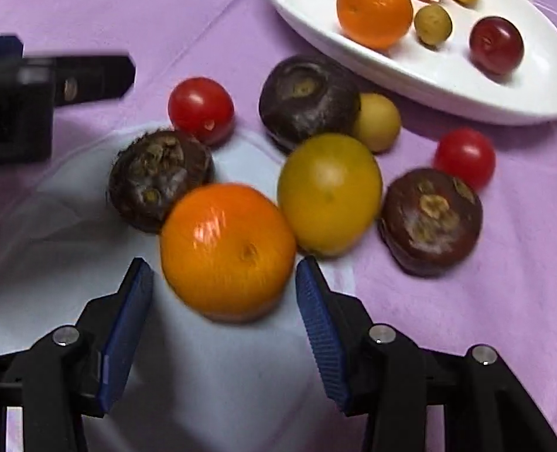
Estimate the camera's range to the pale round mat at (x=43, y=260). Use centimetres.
Approximately 12.2 centimetres.

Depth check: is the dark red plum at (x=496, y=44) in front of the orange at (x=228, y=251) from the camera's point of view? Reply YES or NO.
NO.

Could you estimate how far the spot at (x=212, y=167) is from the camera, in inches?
Approximately 5.4 inches.

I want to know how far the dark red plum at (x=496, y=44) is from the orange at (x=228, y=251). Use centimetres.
Approximately 20.2 centimetres.

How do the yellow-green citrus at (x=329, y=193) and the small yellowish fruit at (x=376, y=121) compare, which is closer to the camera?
The yellow-green citrus.

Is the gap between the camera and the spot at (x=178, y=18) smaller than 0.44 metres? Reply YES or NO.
YES.

